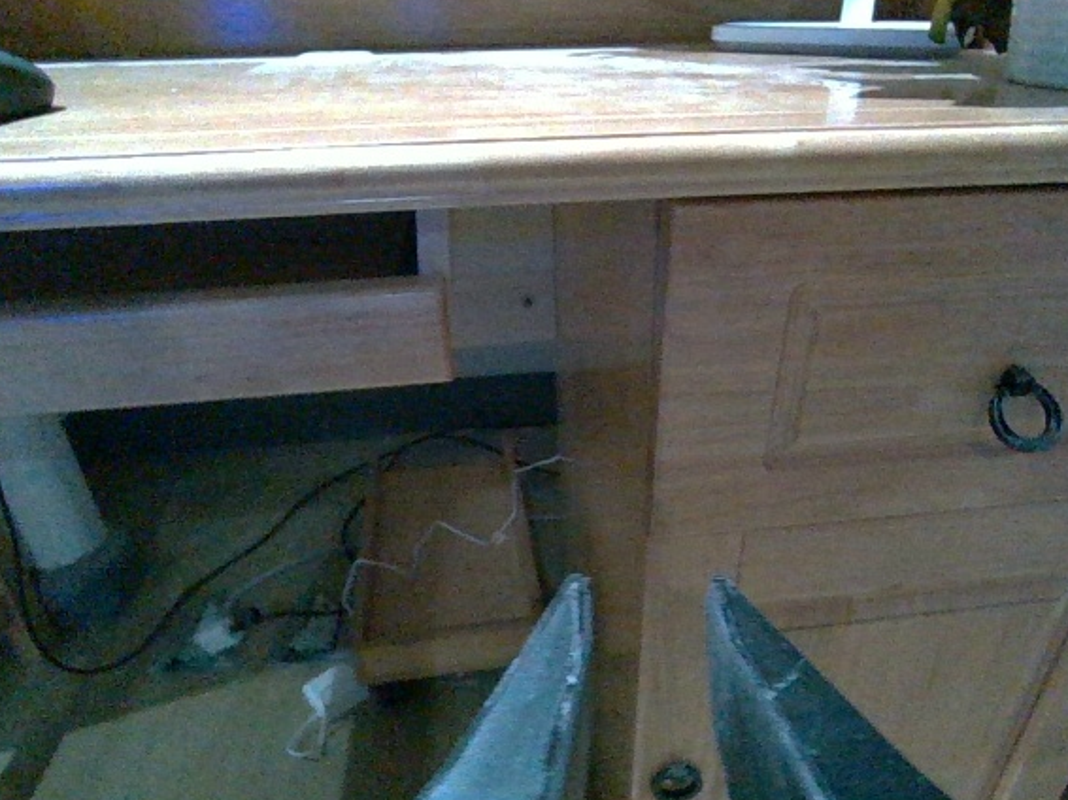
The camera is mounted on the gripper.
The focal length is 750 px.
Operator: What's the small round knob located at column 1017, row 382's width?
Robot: Maybe 1.7 in.
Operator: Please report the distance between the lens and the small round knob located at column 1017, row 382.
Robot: Roughly 15.7 in from the viewpoint.
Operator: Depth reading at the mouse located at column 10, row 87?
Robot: Roughly 15.0 in from the viewpoint.
